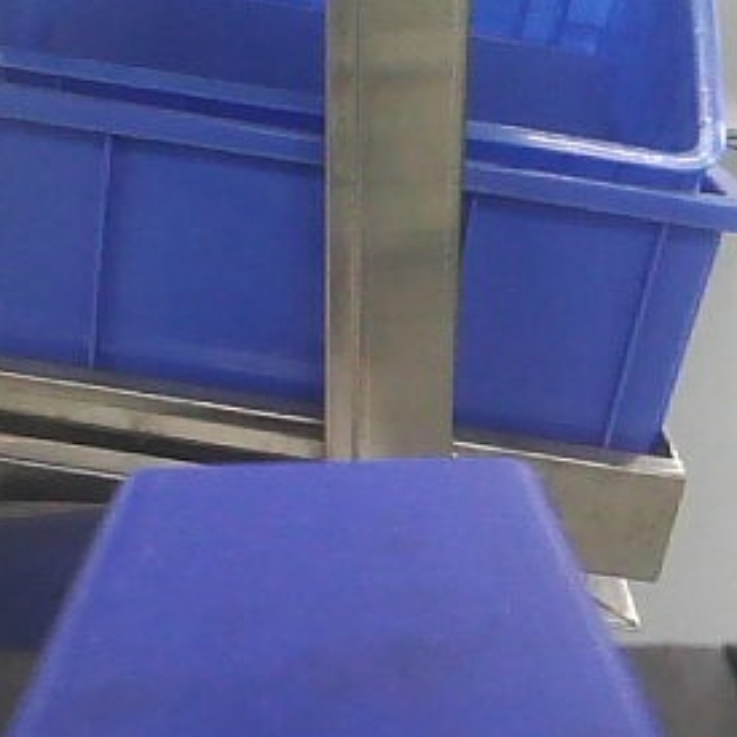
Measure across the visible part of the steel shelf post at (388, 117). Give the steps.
Actual span ≈ 6.7 cm
Edge pixels: (325, 117), (464, 117)
Span in the image = 464 - 325 = 139 px
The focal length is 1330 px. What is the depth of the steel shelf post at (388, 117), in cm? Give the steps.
Distance = focal length · actual span / span in the image = 1330 · 6.7 / 139 = 64.1 cm
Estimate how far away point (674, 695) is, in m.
0.101
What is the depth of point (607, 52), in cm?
98.8
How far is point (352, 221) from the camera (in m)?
0.655
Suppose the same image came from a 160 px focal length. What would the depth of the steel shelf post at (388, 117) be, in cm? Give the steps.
Distance = focal length · actual span / span in the image = 160 · 6.7 / 139 = 7.7 cm
